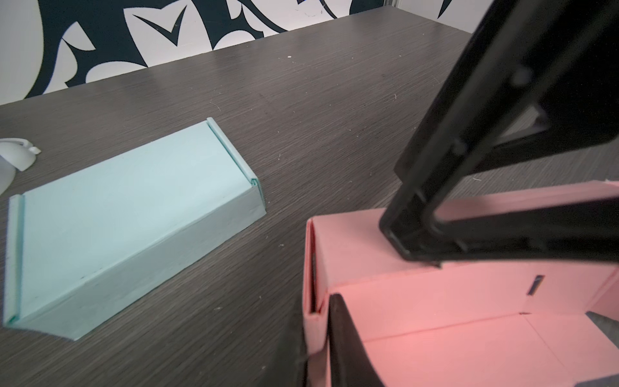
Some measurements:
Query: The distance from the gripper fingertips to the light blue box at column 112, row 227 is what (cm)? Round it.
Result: 15 cm
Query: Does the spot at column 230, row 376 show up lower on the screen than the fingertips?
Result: yes
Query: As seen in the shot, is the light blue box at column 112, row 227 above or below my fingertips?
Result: above
